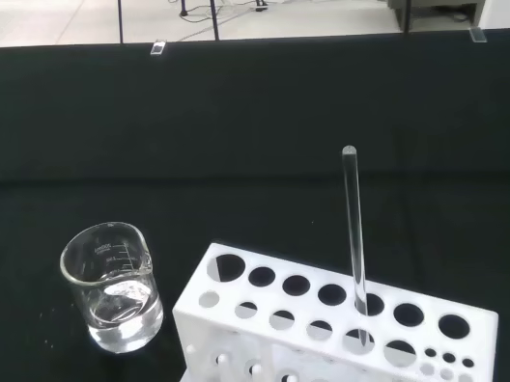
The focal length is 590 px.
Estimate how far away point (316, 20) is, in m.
2.62
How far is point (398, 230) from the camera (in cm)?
61.0
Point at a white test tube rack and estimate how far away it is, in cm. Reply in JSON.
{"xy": [282, 329], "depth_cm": 43.6}
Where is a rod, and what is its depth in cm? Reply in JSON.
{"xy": [349, 154], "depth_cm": 32.6}
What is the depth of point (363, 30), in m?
2.52
